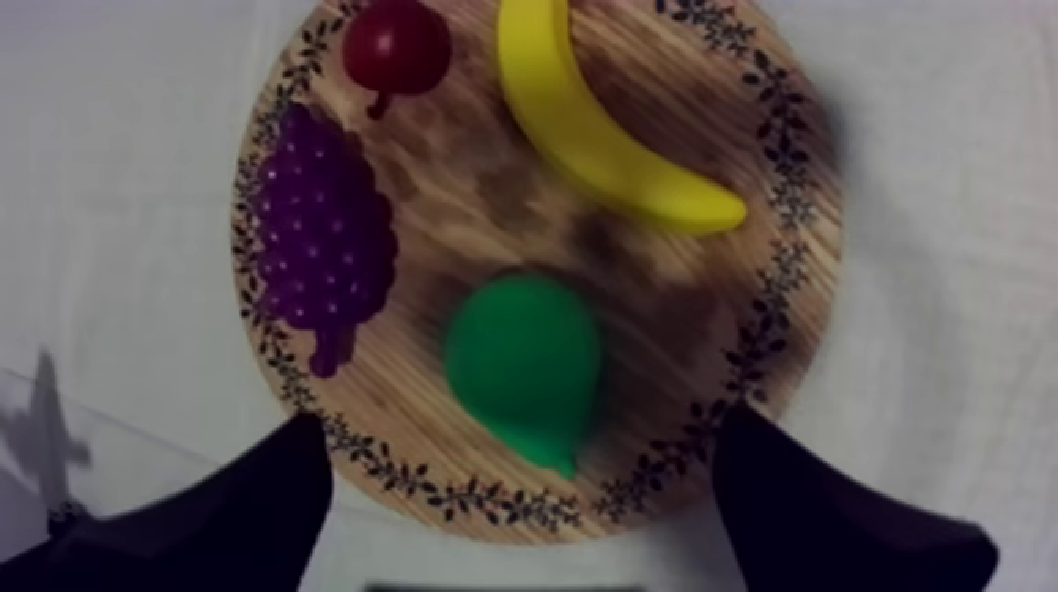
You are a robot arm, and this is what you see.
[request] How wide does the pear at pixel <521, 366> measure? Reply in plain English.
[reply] The pear at pixel <521, 366> is roughly 61 millimeters across.
